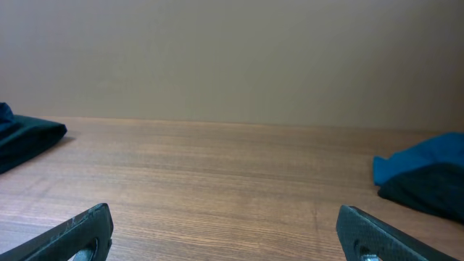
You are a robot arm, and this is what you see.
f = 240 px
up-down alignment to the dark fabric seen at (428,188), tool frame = down 150 mm
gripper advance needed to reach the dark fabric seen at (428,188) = 205 mm
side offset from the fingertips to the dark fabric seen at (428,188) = right 290 mm
